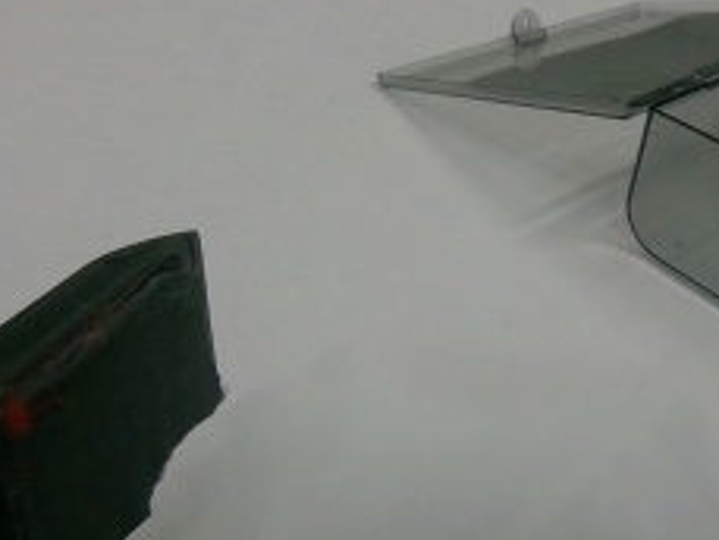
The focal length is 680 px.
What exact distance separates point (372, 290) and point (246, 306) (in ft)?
0.105

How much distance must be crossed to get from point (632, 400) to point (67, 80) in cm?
24.2

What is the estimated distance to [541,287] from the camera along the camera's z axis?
182 mm

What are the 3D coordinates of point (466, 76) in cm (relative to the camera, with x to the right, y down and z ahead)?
(4.3, -7.7, 26.4)

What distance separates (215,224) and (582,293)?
0.108 meters

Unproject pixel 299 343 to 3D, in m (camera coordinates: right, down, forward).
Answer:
(-0.014, 0.018, 0.171)

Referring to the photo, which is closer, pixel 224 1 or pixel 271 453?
pixel 271 453

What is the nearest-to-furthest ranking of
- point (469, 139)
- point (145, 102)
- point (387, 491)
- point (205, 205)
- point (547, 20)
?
point (387, 491) → point (205, 205) → point (469, 139) → point (145, 102) → point (547, 20)

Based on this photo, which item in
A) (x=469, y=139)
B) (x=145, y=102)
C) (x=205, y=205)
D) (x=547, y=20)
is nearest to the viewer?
(x=205, y=205)

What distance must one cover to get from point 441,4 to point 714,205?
0.751ft

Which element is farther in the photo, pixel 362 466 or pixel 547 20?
pixel 547 20

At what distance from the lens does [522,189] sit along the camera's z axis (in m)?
0.218

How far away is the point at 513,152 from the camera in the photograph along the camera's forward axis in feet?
0.775

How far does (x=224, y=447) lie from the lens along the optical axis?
0.150 meters

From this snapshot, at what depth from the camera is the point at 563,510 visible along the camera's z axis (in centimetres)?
13.3

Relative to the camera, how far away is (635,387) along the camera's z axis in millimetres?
155

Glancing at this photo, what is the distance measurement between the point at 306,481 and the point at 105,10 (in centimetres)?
27.8

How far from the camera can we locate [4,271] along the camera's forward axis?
7.69 inches

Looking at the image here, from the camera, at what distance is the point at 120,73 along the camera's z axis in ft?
0.934

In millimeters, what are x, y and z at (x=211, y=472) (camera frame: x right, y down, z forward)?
(-29, 41, 146)

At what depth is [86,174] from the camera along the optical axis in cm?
23.0

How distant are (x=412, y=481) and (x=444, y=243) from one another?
7.8 cm
